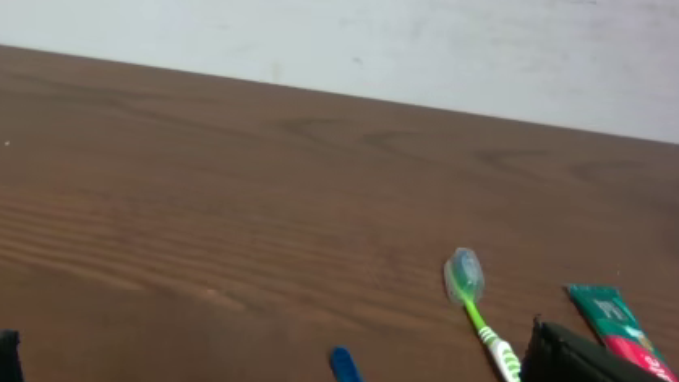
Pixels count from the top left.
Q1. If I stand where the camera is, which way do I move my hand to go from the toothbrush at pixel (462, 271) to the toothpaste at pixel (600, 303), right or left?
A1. right

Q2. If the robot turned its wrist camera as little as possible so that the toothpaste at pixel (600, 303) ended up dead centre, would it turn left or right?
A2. right

